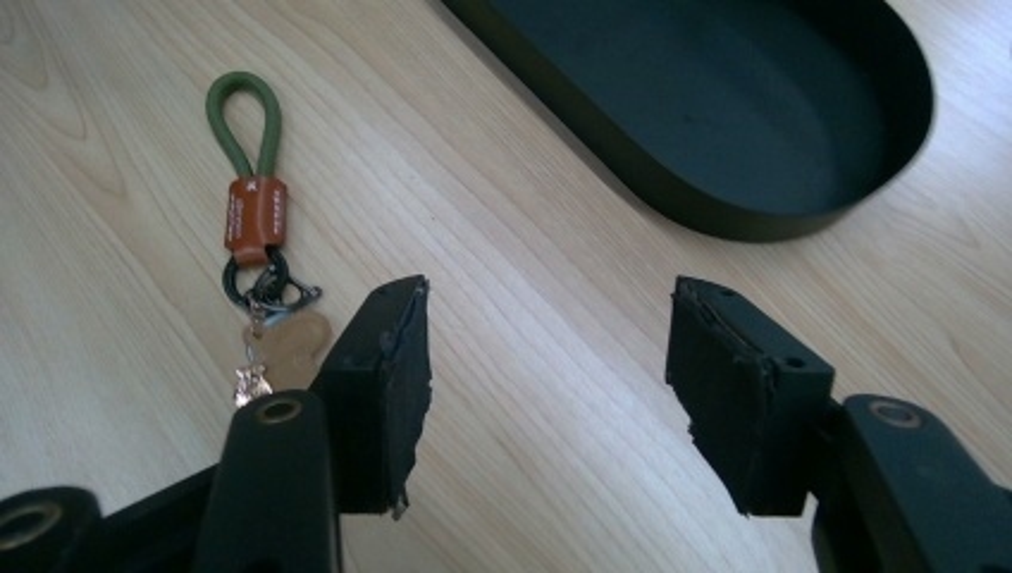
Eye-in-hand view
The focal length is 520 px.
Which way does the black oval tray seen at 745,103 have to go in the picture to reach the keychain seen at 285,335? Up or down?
down
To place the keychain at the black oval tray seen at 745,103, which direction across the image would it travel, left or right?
right
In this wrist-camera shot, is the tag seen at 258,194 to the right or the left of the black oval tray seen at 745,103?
left
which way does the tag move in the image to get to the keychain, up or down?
down
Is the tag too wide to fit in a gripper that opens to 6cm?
no
